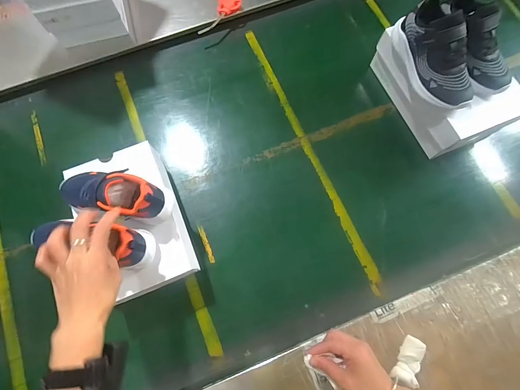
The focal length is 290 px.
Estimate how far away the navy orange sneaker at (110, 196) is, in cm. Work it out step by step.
Opposite edges: (61, 183), (173, 204)
Physical size parallel to the image plane ≈ 19.3 cm
Apparent size = sqrt((173 - 61)^2 + (204 - 183)^2) = 114 px
Depth = focal length * physical size / apparent size = 290 * 19.3 / 114 = 49.1 cm
